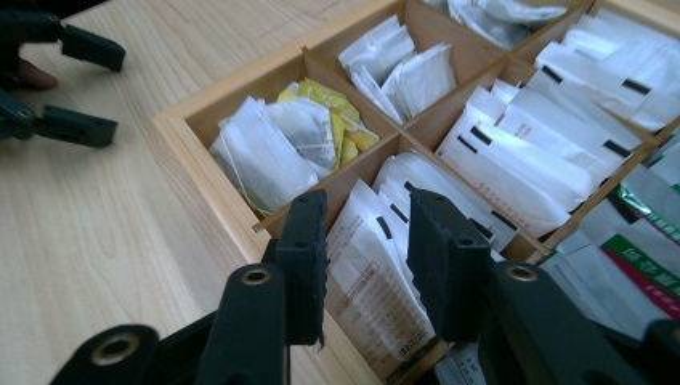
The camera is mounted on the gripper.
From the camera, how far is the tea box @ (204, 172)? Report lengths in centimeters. 14.0 centimeters, roughly.
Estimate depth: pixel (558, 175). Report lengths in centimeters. Approximately 13.1 centimeters.
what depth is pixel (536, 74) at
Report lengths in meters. I'd estimate 0.153 meters.
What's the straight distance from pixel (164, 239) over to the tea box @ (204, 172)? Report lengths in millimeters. Roughly 92 millimeters.
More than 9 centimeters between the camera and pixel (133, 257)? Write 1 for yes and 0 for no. 1
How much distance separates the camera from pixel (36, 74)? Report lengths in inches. It's roughly 10.6 inches from the lens.
